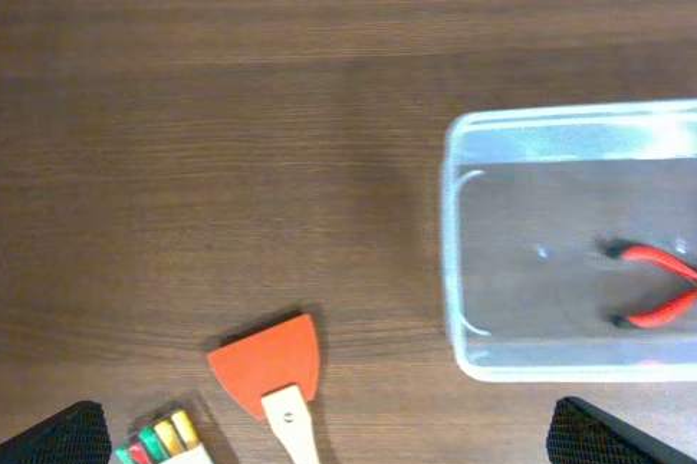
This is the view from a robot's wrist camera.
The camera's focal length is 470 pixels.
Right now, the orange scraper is 13 inches from the gripper tips.
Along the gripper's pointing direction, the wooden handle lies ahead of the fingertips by 9 inches.
